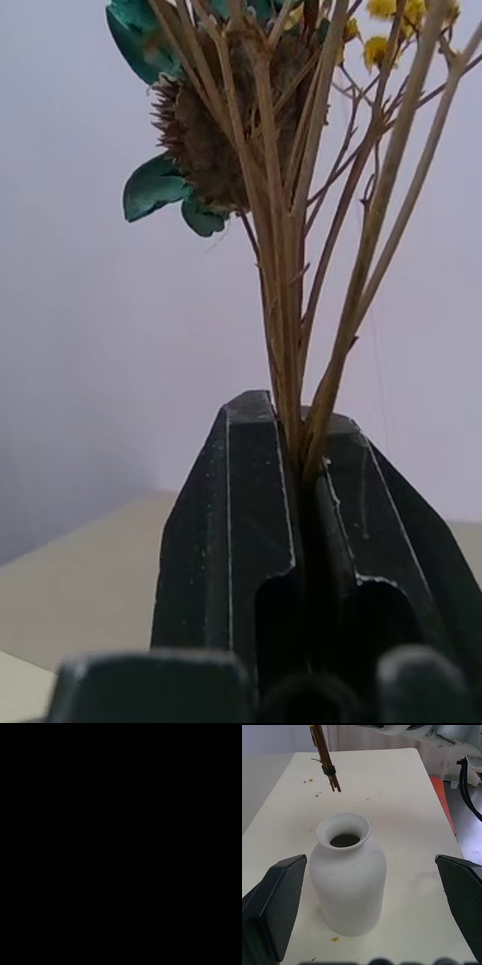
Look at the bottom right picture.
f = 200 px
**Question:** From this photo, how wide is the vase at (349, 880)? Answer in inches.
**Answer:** Approx. 2.7 inches

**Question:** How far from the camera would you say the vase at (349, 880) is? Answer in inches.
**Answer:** Approx. 6.5 inches

